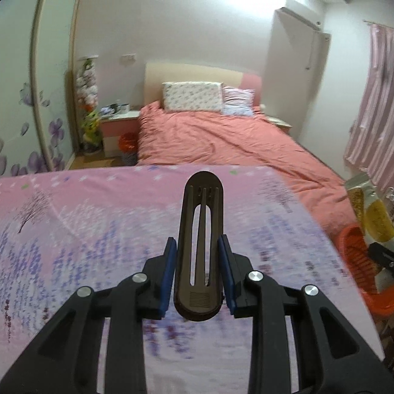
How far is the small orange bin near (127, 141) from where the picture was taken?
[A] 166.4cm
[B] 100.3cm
A
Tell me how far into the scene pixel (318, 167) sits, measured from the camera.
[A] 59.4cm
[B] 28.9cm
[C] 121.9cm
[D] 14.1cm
C
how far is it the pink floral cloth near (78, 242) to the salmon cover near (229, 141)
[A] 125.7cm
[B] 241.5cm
A
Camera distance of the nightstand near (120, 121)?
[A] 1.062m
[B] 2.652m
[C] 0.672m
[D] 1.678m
D
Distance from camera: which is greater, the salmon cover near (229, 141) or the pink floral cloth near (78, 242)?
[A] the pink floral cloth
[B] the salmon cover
B
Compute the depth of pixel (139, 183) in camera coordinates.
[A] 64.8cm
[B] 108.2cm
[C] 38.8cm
C
